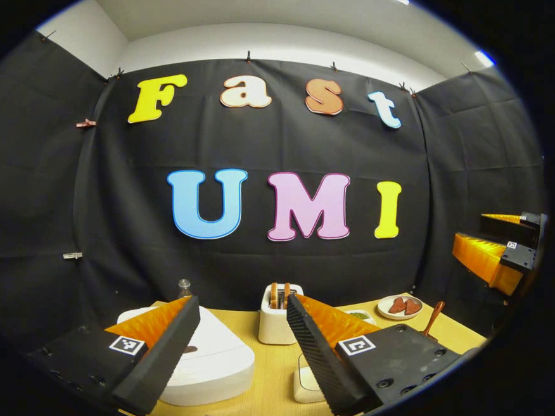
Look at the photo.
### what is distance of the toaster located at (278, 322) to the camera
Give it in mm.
around 478 mm

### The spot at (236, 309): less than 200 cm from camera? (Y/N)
Y

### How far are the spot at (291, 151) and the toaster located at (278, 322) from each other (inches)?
around 28.3 in

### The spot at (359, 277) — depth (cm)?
around 84.6 cm

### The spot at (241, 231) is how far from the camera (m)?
around 0.775 m

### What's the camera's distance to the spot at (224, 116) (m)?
around 0.782 m

